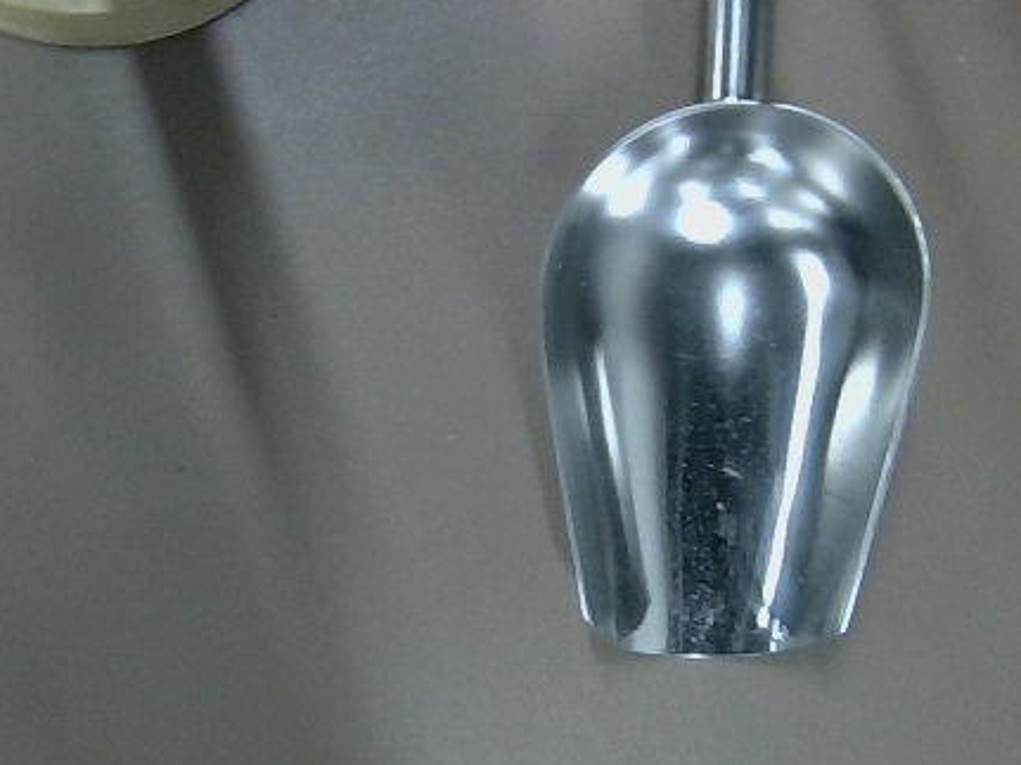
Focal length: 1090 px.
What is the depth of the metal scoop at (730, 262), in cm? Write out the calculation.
True size ≈ 9.5 cm
Opposite edges: (548, 262), (927, 262)
Size in the image = 927 - 548 = 379 px
Distance = focal length × true size / size in the image = 1090 × 9.5 / 379 = 27.3 cm
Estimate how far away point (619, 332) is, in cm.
28.1
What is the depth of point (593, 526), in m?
0.293
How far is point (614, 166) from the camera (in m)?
0.277
